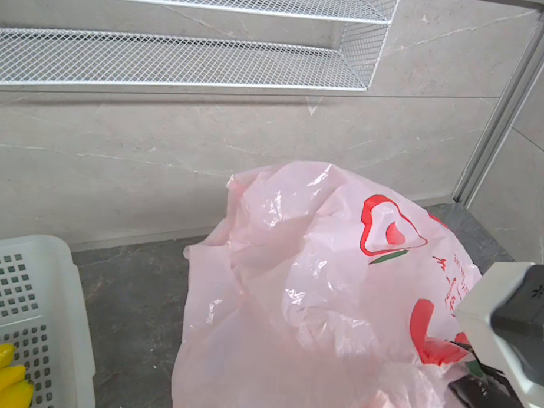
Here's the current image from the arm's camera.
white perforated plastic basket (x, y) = (81, 333)
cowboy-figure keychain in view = no
